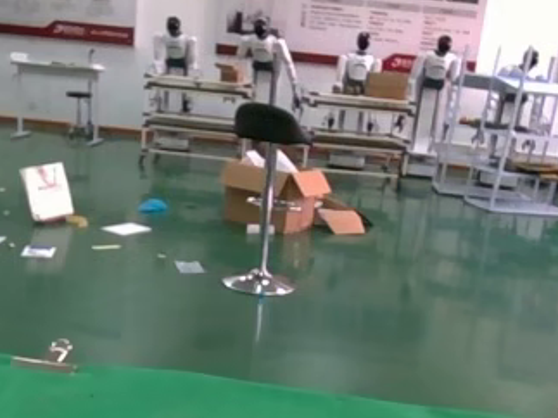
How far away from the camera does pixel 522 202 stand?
196.27 inches

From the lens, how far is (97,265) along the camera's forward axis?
3341 mm

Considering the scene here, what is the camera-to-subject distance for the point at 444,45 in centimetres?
494.6

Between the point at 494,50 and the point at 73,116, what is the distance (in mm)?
3267

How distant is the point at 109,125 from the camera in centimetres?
560.2

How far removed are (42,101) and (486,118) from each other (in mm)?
3444

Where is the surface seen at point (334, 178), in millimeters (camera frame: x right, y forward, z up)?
(420, 5283, 221)

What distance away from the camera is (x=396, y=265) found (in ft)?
12.011

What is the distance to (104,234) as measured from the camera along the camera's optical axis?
3913 mm

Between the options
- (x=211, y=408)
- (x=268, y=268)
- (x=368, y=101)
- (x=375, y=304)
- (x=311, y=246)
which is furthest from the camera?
(x=368, y=101)

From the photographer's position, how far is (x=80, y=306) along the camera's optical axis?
9.256 feet

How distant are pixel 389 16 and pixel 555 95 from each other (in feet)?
4.165

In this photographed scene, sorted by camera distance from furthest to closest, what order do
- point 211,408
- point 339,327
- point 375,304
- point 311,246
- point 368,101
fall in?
point 368,101
point 311,246
point 375,304
point 339,327
point 211,408

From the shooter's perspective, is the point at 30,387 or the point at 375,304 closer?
the point at 30,387

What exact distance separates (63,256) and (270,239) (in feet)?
3.874

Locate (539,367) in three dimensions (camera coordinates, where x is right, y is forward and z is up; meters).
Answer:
(1.007, 2.575, -0.610)

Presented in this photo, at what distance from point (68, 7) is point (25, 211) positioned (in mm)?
1949

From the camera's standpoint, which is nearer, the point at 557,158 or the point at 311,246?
the point at 311,246

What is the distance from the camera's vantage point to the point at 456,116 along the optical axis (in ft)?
16.199

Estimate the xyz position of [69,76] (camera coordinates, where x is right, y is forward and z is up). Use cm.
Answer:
(-166.9, 551.8, 104.3)

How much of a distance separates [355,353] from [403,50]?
3046 mm

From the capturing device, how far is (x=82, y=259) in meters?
3.407

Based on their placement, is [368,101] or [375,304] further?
[368,101]
